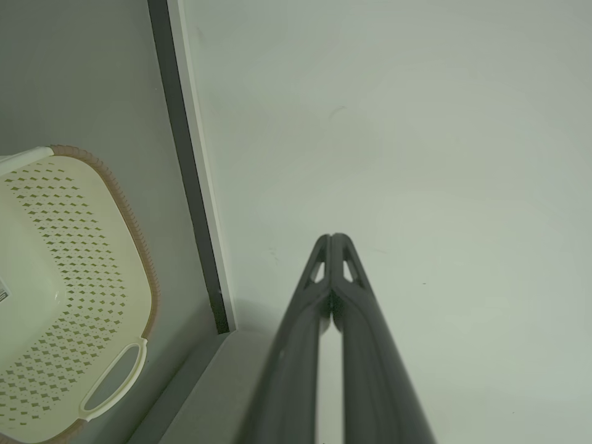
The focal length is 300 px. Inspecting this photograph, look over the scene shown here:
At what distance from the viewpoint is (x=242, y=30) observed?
0.525 meters

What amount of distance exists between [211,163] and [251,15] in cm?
27.8

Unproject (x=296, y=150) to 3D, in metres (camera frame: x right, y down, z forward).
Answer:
(0.004, -0.139, 0.590)

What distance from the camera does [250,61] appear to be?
21.57 inches

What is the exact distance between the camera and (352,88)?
1.676 feet

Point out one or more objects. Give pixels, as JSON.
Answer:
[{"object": "black baseboard", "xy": [186, 184]}, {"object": "pale wall", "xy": [456, 184]}, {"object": "basket", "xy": [75, 234]}]

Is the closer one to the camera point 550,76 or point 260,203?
point 550,76

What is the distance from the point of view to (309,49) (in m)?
0.515

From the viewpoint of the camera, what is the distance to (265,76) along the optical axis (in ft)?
1.821

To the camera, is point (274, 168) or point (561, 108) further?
point (274, 168)

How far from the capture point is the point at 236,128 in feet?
2.017

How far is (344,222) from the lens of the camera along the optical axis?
1.980 ft

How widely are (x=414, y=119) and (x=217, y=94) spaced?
367 mm

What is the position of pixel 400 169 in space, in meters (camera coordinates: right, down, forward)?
(0.189, -0.095, 0.528)

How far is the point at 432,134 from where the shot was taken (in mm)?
486

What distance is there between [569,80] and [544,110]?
0.158 feet

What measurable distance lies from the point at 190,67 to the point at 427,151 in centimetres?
45.1
